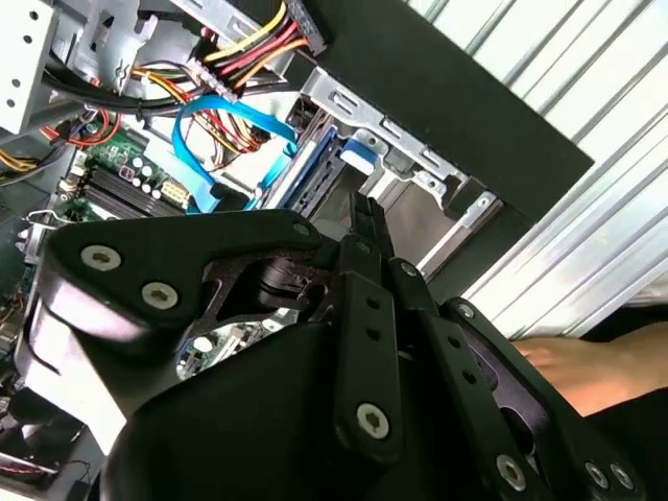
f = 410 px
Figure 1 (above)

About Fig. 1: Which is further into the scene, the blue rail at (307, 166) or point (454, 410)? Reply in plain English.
the blue rail at (307, 166)
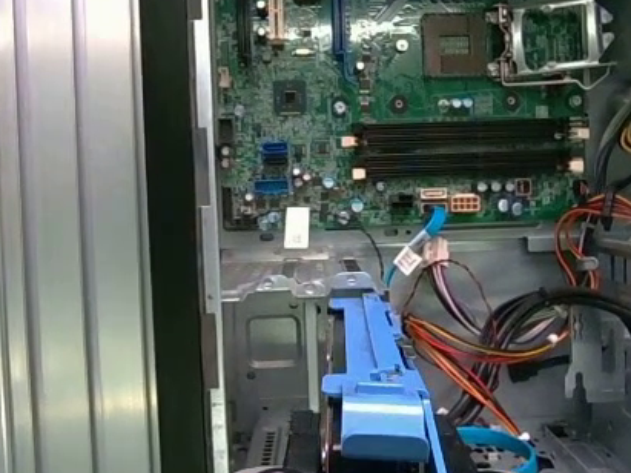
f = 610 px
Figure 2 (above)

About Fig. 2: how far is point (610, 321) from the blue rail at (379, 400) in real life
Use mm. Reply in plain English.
Roughly 283 mm.
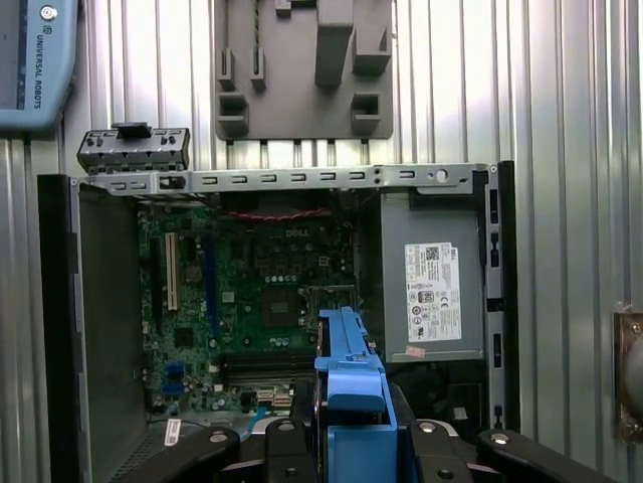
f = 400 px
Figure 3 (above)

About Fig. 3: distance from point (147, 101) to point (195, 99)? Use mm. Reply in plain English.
Approximately 57 mm.
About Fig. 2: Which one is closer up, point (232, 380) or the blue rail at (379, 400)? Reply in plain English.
The blue rail at (379, 400) is closer to the camera.
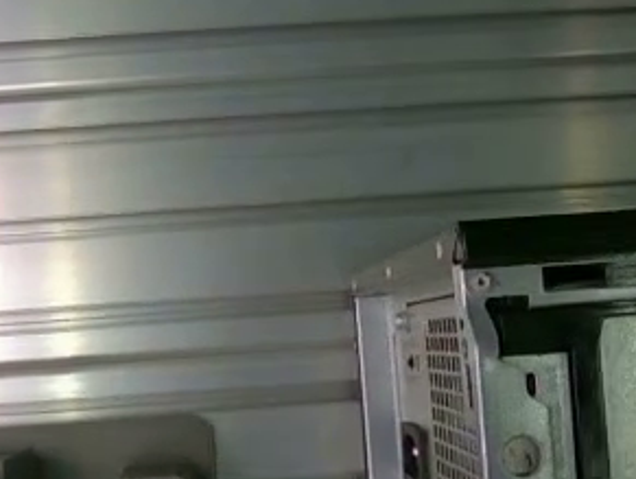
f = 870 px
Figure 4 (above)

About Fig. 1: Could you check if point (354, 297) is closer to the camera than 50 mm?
no
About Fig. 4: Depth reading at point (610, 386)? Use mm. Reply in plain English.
About 223 mm.
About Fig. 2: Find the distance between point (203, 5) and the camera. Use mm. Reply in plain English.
244 mm from the camera.
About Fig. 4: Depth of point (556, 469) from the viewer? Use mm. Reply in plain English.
Point (556, 469) sits about 207 mm away.
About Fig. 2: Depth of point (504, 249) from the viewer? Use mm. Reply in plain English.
About 411 mm.
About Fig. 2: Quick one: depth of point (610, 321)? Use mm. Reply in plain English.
Around 361 mm.
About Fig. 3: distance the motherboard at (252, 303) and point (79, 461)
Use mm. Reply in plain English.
That's roughly 209 mm.
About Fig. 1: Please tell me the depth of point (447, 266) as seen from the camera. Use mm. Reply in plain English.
Approximately 202 mm.
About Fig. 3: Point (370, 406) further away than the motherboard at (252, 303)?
no
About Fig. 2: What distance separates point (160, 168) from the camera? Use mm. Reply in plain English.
Somewhere near 243 mm.
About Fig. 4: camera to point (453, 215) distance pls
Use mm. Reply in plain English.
Around 389 mm.
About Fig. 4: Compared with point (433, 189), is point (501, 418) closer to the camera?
yes
